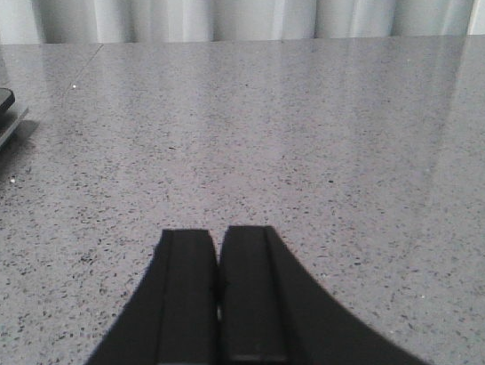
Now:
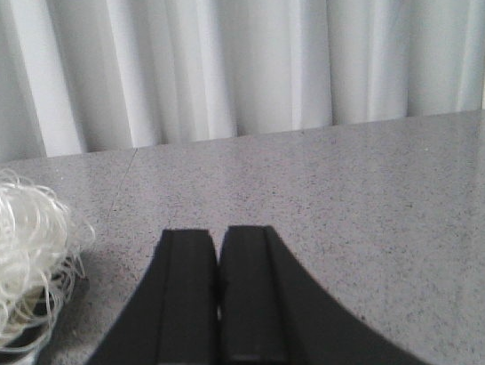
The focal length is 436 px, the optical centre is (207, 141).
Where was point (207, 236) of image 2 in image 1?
on the gripper
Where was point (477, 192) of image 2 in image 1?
[457, 97]
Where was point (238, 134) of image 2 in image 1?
[214, 39]
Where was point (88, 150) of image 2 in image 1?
[48, 41]
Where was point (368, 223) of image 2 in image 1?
[343, 114]
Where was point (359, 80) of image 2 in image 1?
out of view
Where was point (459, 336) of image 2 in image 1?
[433, 204]
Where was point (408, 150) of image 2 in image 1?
[389, 62]
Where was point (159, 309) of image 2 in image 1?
on the gripper
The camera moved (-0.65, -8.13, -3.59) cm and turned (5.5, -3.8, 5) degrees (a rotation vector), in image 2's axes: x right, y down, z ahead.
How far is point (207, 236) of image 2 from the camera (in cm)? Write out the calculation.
Same point in image 1: it moves with the camera, so can't triangulate
Depth ≈ 10.3 cm
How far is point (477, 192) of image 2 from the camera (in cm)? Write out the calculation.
Same point in image 1: (457, 97)
Lens distortion: small
Without the rotation = (457, 97) rotated by (-5.5, 3.8, -5) degrees = (492, 114)
Shift in y = 114 − 192 = -78 px
Pixels from centre = 114 − 141 = -27 px
Depth = (focal length × move down − pixels from centre × move ahead) / shift = (436 × (-8.13) − (-27) × (-3.59)) / (-78) = (-3544.68 − 96.93) / (-78) = -3641.61 / (-78) = 46.7 cm
